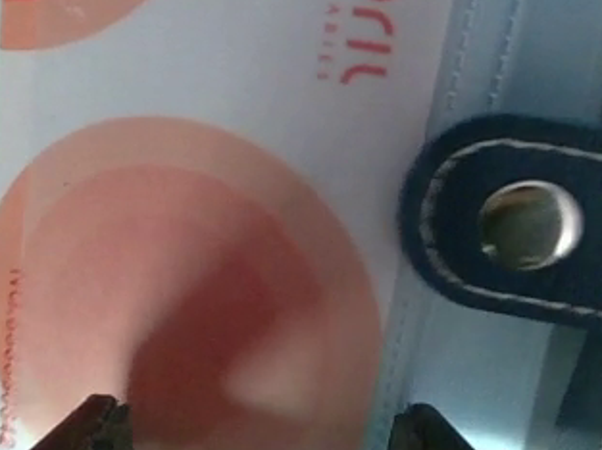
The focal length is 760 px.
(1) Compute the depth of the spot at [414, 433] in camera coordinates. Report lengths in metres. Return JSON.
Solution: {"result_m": 0.085}
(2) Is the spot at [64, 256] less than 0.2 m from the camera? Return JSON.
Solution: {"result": true}
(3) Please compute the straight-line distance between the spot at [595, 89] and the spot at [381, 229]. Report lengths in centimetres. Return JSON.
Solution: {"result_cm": 2.8}
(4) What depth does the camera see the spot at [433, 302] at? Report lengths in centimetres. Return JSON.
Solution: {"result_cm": 8.9}
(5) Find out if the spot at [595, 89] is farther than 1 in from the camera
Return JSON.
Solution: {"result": true}
